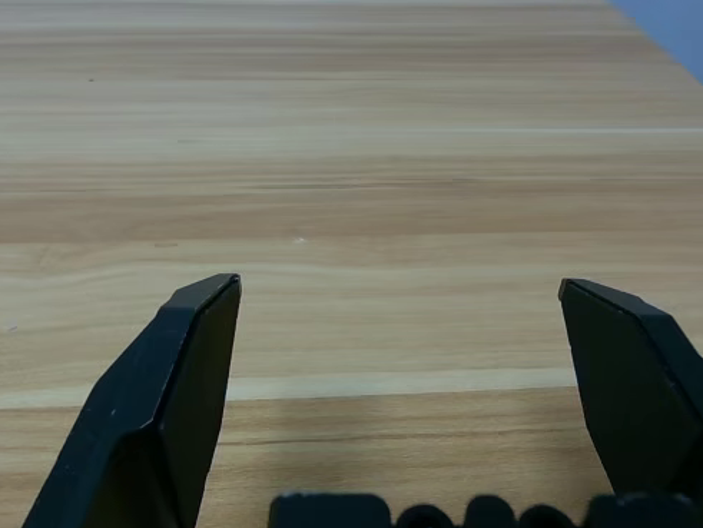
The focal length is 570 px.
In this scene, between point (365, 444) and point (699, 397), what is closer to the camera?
point (699, 397)

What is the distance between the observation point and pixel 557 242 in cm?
24.1

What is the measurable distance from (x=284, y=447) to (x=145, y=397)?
92mm

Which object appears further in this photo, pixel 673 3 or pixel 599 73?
pixel 673 3

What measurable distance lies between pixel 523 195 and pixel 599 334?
0.156 m

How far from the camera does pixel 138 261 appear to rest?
8.47 inches

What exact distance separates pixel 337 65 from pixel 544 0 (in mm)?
216

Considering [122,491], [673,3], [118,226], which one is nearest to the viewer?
[122,491]

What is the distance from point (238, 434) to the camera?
0.560ft

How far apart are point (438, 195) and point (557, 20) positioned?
0.253 meters

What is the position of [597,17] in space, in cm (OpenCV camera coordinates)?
(18.9, -18.9, 43.1)

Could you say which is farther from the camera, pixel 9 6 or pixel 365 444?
pixel 9 6

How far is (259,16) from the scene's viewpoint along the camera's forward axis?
1.297 ft

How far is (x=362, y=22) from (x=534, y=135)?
16.6 cm

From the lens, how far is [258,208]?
0.246m

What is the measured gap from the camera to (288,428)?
0.172 metres

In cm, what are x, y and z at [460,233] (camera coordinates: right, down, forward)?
(4.6, -1.3, 23.7)

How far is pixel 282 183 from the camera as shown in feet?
0.849

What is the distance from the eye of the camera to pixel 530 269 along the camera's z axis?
22.6 cm

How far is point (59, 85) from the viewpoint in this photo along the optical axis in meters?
0.322

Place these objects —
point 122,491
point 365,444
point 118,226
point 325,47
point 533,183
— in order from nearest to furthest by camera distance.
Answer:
point 122,491, point 365,444, point 118,226, point 533,183, point 325,47

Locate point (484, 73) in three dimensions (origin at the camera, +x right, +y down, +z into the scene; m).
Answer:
(0.082, -0.117, 0.346)
